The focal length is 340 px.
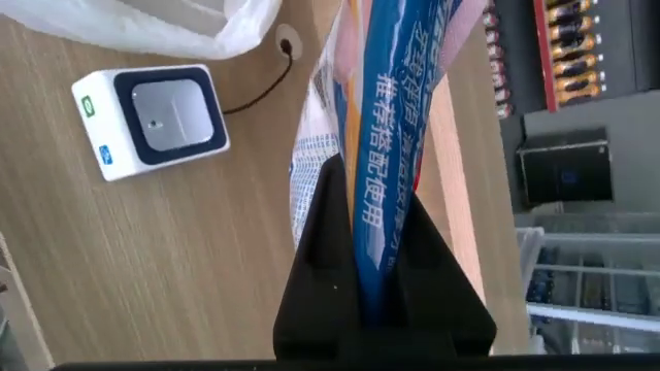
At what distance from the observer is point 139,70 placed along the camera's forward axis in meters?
0.320

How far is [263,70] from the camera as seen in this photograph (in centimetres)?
46.8

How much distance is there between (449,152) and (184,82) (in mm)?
294

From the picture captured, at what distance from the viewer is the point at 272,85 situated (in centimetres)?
47.3

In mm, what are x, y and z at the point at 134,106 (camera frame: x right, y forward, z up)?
(-183, 319, 74)

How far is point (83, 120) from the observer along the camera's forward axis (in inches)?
13.01

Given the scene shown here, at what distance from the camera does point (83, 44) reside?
1.092 feet

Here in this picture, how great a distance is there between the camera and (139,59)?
0.367 m

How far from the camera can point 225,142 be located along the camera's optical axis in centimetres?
37.7

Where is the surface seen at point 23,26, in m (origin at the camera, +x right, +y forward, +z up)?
(-0.275, 0.301, 0.143)

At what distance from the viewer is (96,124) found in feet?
1.049

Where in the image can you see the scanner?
(155, 117)
